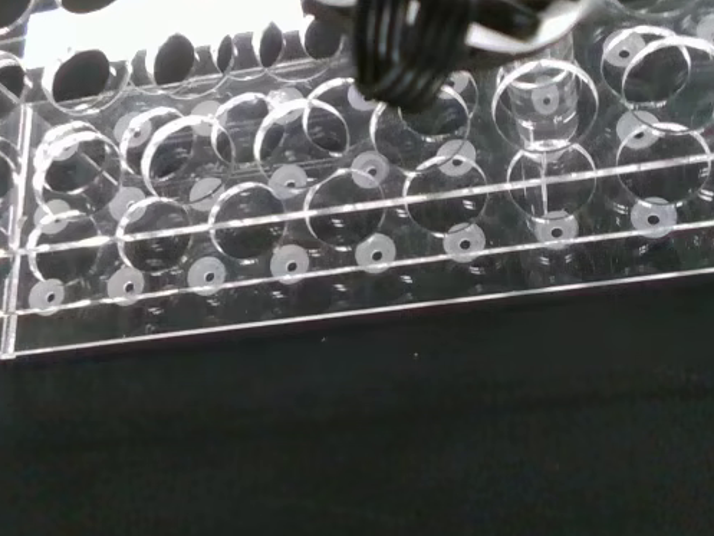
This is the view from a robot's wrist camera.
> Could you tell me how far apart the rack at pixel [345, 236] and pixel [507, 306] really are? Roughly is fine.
About 0.05 m, straight-line.
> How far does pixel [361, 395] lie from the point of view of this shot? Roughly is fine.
Roughly 0.23 m from the viewpoint.
